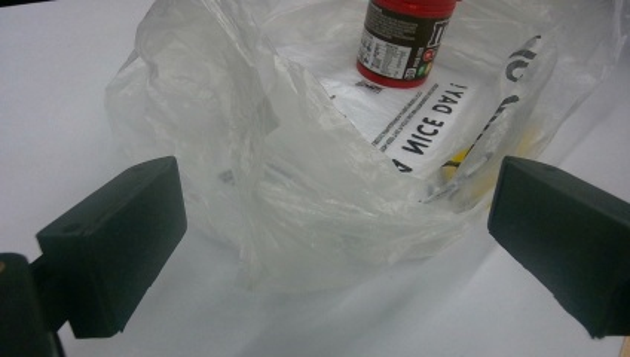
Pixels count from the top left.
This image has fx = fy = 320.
From the camera's viewpoint, the closer of the spot at (424, 130) and the spot at (149, 246) is the spot at (149, 246).
The spot at (187, 137) and the spot at (412, 67) differ in depth, and the closer of them is the spot at (187, 137).
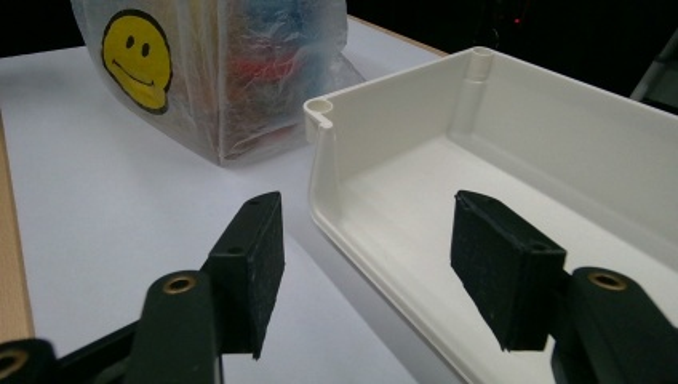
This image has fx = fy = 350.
From the camera's viewpoint, the closer of the spot at (542, 312) and the spot at (661, 296) is the spot at (542, 312).
The spot at (53, 274) and the spot at (159, 100) differ in depth, and the closer of them is the spot at (53, 274).
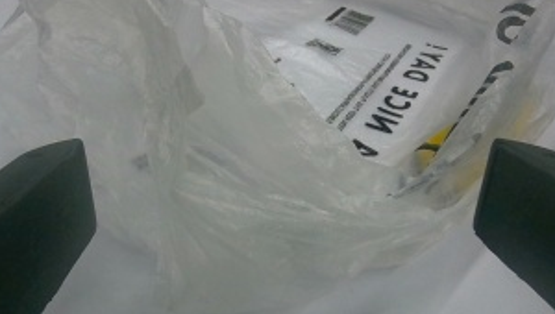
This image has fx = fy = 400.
From the camera's viewpoint, the closer of the spot at (476, 32) and the spot at (278, 255) is the spot at (278, 255).
The spot at (237, 189) and the spot at (531, 109) differ in depth, and the closer of them is the spot at (237, 189).
